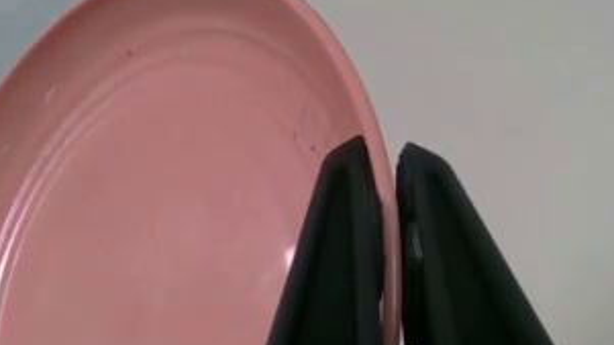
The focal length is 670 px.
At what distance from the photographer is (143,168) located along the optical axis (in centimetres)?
16.3

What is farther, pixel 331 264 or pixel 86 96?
pixel 86 96

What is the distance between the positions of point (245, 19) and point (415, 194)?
0.066 metres

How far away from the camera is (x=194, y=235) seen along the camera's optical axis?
0.494 feet

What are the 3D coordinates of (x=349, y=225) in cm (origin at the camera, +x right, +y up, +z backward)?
(0.6, -0.8, -9.8)

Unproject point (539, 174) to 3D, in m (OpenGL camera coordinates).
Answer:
(0.136, -0.002, -0.385)

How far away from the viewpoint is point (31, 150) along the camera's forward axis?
182 mm

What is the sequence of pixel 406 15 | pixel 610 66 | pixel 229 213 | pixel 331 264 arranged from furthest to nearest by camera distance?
pixel 406 15 → pixel 610 66 → pixel 229 213 → pixel 331 264

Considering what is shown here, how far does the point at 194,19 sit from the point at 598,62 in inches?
13.24

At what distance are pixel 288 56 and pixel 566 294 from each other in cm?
24.3

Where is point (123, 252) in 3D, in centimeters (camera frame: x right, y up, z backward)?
(-4.4, -1.9, -16.2)

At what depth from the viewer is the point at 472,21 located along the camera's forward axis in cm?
52.6

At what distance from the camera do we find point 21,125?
181 mm

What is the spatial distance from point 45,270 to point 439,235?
120mm

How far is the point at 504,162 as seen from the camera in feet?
1.337

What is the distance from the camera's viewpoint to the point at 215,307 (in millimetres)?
143

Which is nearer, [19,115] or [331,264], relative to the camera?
[331,264]

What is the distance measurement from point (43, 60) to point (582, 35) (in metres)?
0.374

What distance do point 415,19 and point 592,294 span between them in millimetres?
323

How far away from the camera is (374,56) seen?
1.877 ft

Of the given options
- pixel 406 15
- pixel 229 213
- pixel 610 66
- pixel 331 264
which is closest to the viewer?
pixel 331 264

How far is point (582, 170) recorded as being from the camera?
0.369 m
